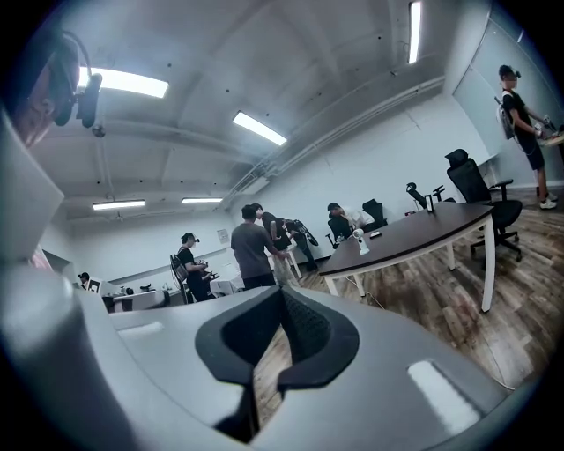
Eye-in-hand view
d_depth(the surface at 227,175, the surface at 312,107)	3.9 ft.
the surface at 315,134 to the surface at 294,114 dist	2.6 ft.
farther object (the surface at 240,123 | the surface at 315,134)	The surface at 315,134.
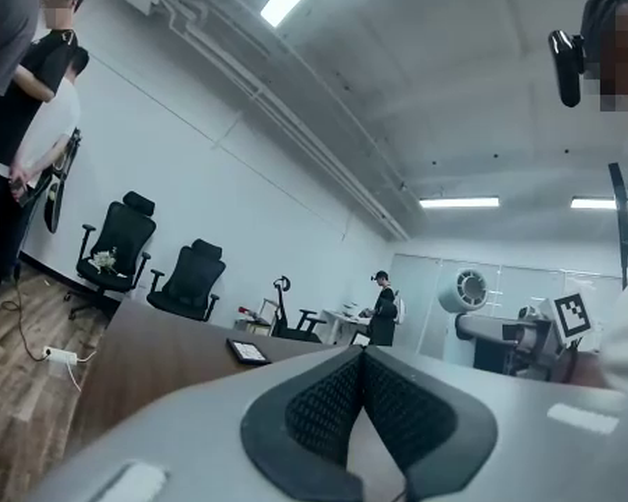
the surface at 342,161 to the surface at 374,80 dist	4.5 ft.
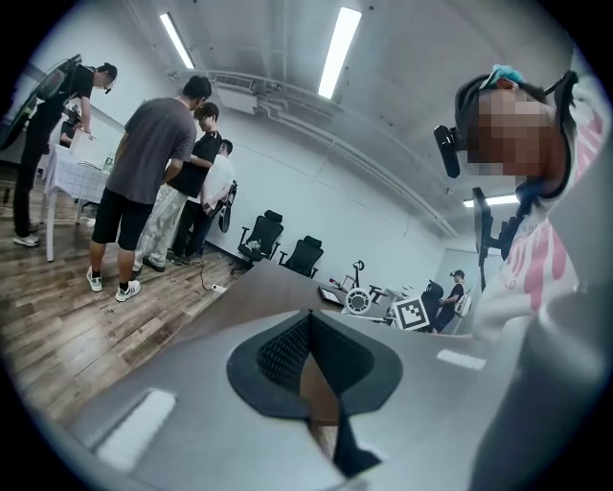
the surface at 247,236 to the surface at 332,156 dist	7.9 ft.
